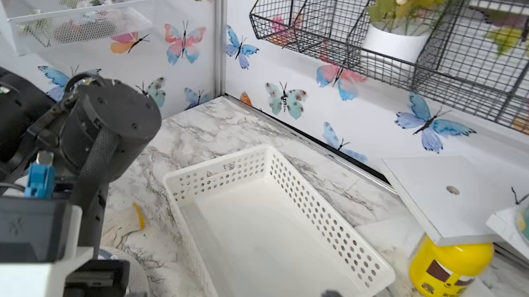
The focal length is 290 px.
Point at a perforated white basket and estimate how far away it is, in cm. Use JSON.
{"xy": [272, 247], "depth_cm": 53.3}
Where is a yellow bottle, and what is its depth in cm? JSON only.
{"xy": [446, 268], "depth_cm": 40.8}
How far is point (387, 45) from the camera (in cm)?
44.1
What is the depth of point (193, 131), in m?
0.82
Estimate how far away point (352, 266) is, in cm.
48.1
